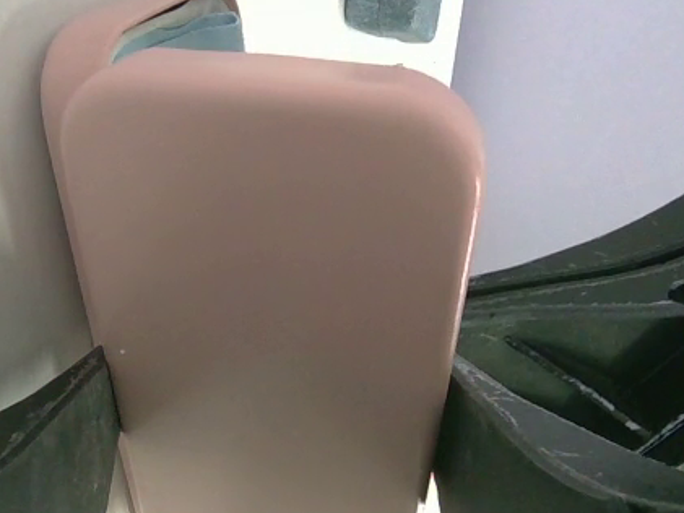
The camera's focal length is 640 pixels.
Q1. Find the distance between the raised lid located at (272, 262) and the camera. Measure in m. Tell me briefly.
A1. It's about 0.108m away.

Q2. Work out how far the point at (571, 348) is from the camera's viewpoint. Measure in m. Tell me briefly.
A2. About 0.184m from the camera.

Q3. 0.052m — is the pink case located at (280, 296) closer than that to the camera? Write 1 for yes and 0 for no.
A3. 0

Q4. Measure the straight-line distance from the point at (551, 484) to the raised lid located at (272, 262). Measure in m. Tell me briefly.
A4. It's about 0.055m.

